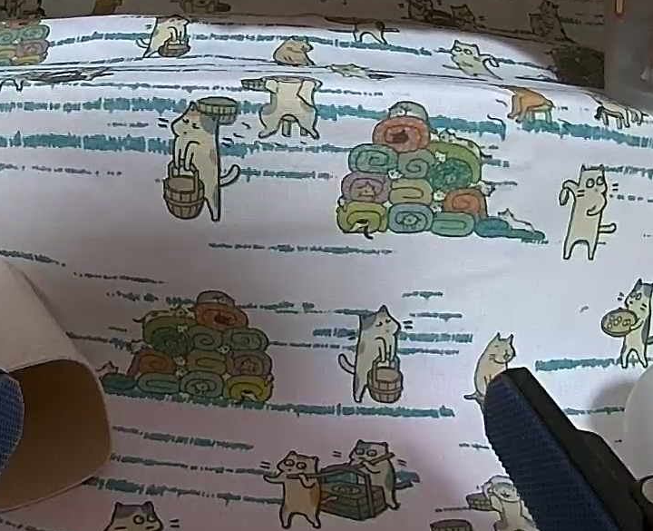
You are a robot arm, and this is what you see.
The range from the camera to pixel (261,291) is 27 centimetres.
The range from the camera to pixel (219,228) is 25 centimetres.
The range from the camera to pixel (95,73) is 24 centimetres.
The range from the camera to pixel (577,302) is 29 centimetres.
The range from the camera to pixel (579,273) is 28 centimetres.
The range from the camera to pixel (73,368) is 20 centimetres.
